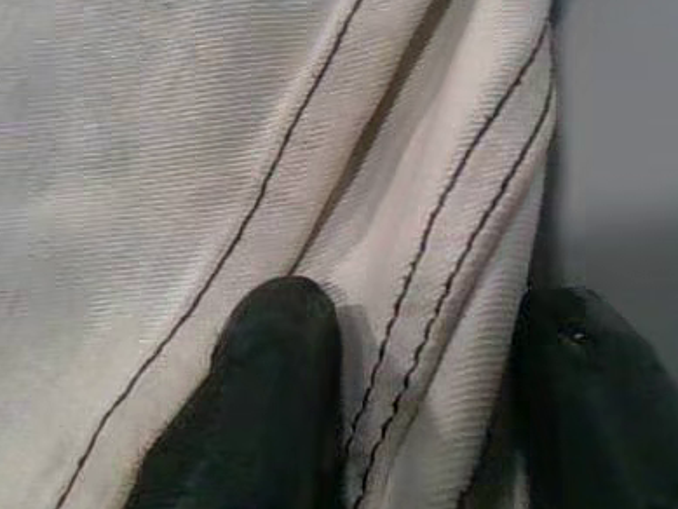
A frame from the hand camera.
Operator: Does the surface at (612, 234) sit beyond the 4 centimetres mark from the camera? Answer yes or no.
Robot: yes
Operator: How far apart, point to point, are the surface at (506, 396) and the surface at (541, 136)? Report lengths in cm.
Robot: 3.5 centimetres
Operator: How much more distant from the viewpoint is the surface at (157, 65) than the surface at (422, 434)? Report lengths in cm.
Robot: 3.4 centimetres
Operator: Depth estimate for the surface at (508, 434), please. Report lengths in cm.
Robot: 8.1 centimetres
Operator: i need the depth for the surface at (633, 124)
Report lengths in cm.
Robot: 9.4 centimetres
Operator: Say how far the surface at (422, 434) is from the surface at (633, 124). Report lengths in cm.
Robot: 5.2 centimetres
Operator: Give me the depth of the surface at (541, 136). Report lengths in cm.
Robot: 9.3 centimetres
